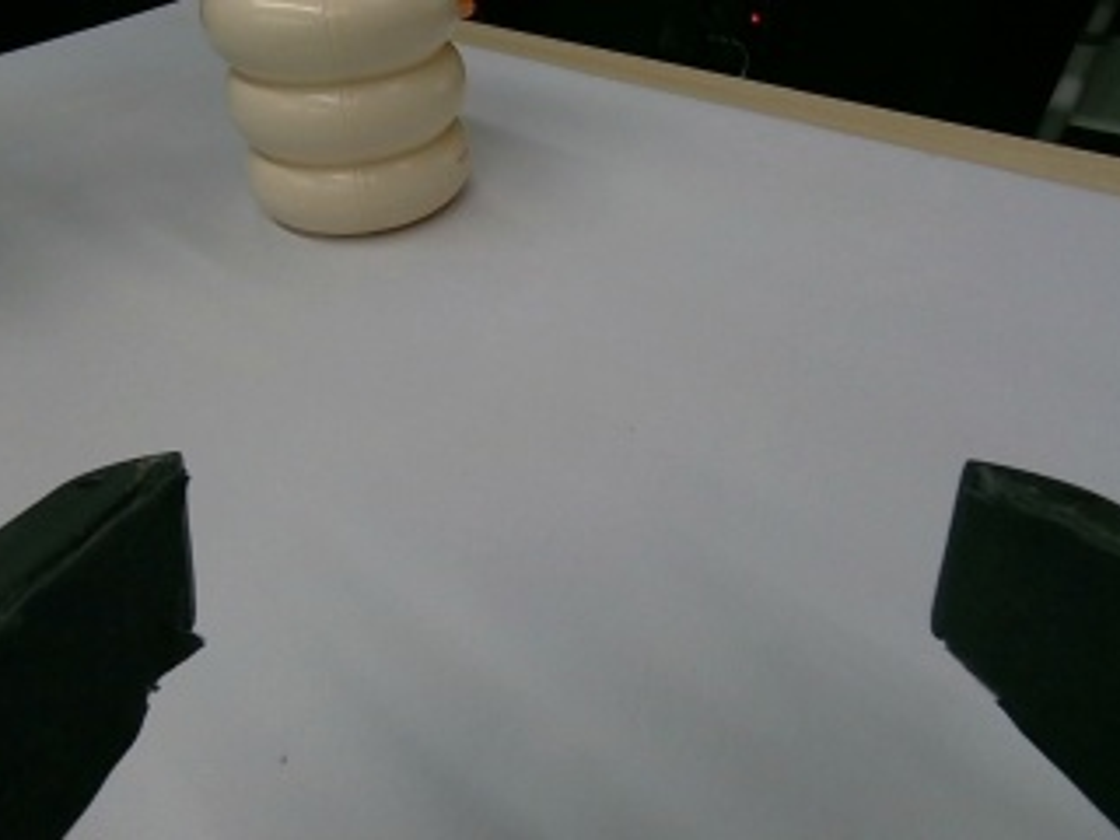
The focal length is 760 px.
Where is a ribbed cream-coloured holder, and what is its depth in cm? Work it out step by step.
Pixel: (344, 64)
Opposite edges: (236, 117), (456, 117)
Size in the image = 456 - 236 = 220 px
Real size ≈ 8.9 cm
Distance from the camera = focal length * real size / size in the image = 760 * 8.9 / 220 = 30.7 cm
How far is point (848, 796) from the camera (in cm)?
15.3
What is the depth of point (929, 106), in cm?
128.1
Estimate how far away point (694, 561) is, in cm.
19.8
